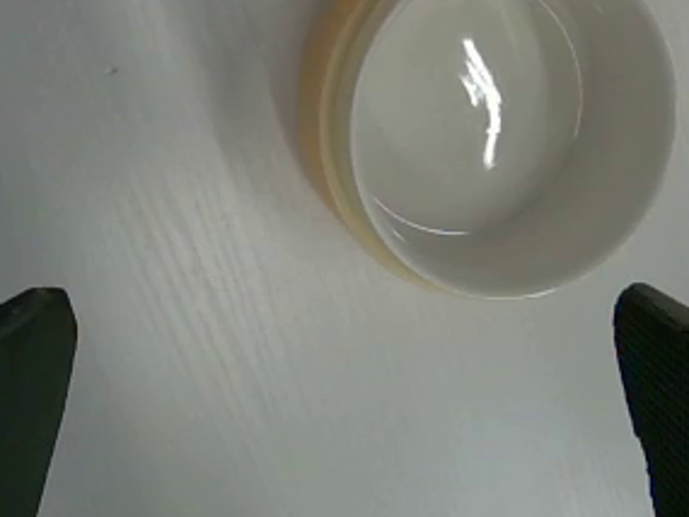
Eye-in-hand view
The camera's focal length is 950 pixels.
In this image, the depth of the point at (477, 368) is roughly 14 inches.
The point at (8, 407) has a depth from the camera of 5 inches.
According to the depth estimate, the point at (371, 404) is 14 inches from the camera.
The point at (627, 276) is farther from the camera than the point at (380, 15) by 4 inches.
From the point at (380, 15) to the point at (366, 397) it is 6 inches.
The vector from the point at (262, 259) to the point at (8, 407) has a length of 8 inches.
